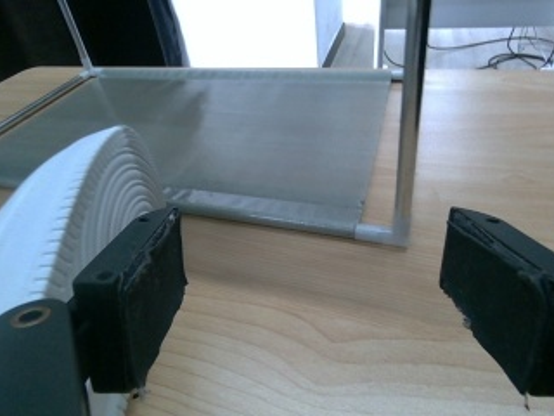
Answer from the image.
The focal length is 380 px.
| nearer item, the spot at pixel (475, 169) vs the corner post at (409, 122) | The corner post at (409, 122). |
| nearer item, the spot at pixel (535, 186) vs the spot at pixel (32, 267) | The spot at pixel (32, 267). |
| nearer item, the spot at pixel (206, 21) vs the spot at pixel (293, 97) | The spot at pixel (293, 97). |
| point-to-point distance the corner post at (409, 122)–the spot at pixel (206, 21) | 1.858 m. |
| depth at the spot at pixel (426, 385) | 0.187 m. |
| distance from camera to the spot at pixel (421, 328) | 0.210 m. |
